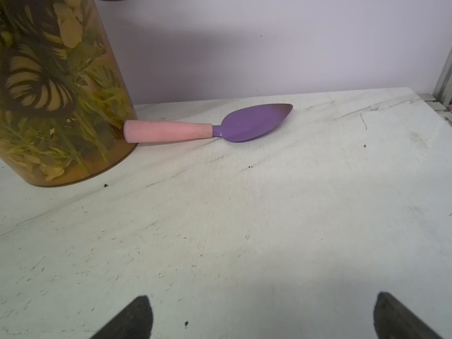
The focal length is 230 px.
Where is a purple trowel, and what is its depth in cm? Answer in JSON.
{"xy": [249, 124], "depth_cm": 31.3}
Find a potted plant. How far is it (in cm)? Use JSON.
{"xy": [32, 96], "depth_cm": 20.6}
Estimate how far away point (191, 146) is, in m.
0.302
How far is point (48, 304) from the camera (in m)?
0.174
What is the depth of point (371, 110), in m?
0.340
